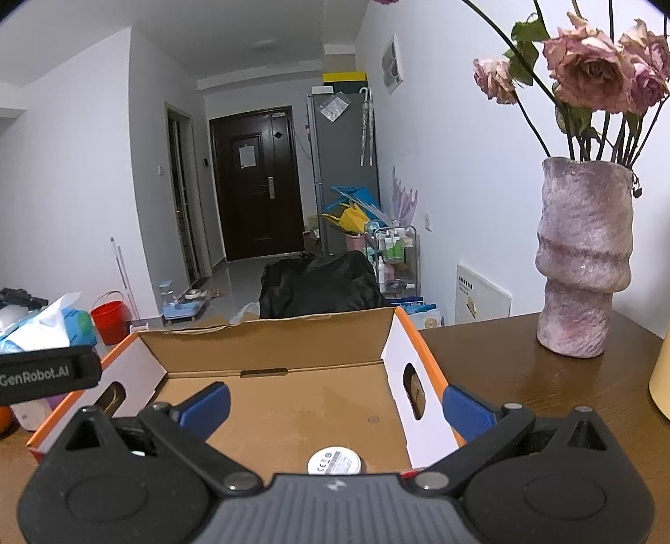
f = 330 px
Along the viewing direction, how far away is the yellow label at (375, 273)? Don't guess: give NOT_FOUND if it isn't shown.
NOT_FOUND
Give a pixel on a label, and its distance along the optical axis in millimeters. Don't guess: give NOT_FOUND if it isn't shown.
(335, 462), 219 millimetres
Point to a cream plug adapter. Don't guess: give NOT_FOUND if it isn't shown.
NOT_FOUND
